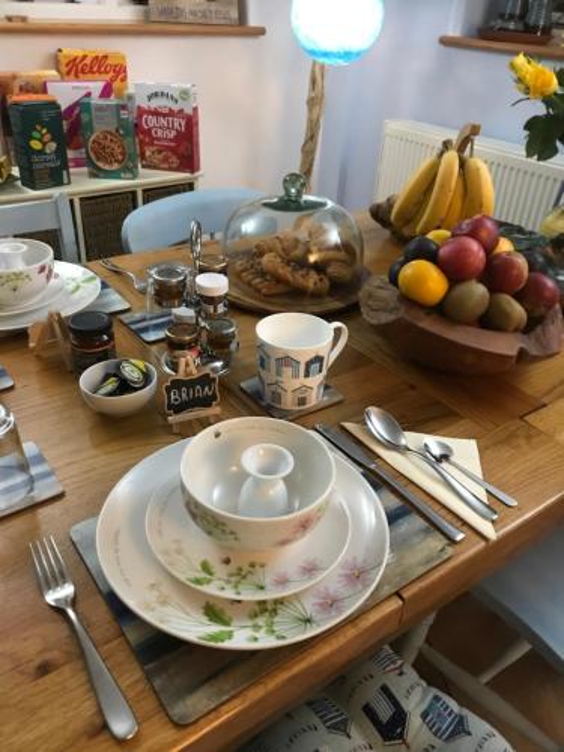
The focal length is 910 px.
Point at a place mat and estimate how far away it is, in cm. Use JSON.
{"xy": [239, 670], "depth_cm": 74.5}
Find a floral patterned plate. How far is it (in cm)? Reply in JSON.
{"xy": [223, 612], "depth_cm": 76.8}
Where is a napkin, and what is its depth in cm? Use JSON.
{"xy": [429, 476], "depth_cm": 96.5}
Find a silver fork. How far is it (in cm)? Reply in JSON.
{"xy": [92, 658], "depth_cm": 74.4}
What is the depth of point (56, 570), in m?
0.810
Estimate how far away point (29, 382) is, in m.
1.093
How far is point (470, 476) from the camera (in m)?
0.961
